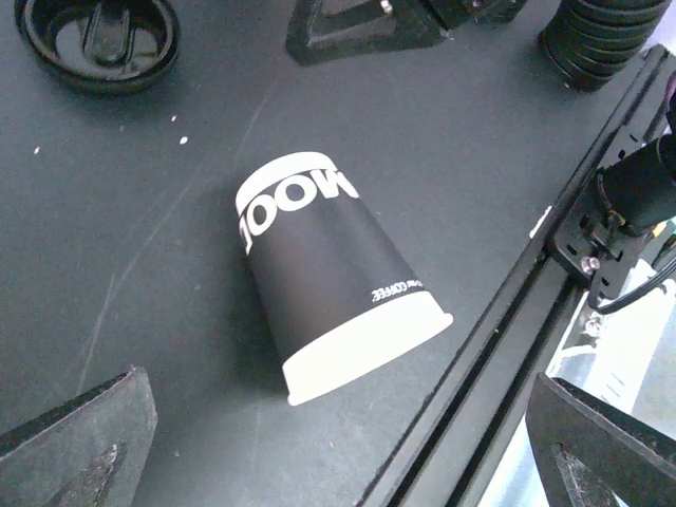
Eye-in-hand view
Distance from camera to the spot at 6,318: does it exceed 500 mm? no
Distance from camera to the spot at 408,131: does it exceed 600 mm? no
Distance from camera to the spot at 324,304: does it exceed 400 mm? no
